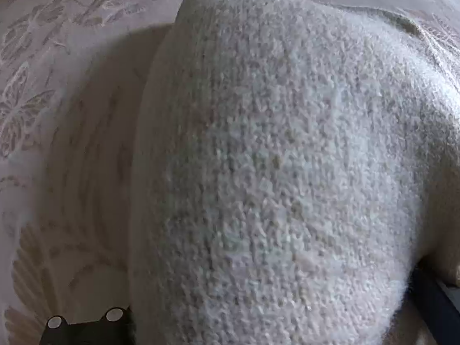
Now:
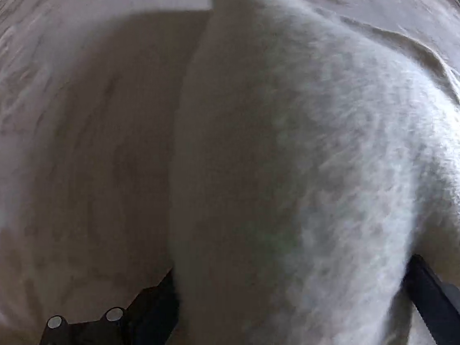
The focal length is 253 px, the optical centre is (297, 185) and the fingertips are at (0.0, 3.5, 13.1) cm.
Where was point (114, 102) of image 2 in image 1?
[118, 111]
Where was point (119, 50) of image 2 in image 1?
[118, 70]
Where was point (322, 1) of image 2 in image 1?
out of view
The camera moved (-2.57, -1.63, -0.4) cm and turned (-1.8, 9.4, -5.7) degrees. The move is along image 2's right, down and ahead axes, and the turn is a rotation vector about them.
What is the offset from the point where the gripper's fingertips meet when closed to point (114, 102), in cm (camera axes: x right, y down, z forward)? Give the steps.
Match in image 1: (118, 111)
Lens distortion: too large to triangulate
Depth ≈ 11.1 cm
Right of the camera ≈ -10.5 cm
Down from the camera ≈ -4.8 cm
Offset = (right, down, depth) − fingertips = (-10.5, -4.8, 11.1) − (0.0, 3.5, 13.1) = (-10.5, -8.3, -2.0) cm
Is that point where the fingertips would close? no
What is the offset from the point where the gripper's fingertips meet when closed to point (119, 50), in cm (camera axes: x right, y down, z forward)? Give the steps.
Match in image 1: (118, 70)
Lens distortion: too large to triangulate
Depth ≈ 11.7 cm
Right of the camera ≈ -11.7 cm
Down from the camera ≈ -8.9 cm
Offset = (right, down, depth) − fingertips = (-11.7, -8.9, 11.7) − (0.0, 3.5, 13.1) = (-11.7, -12.4, -1.4) cm
Is that point where the fingertips would close? no
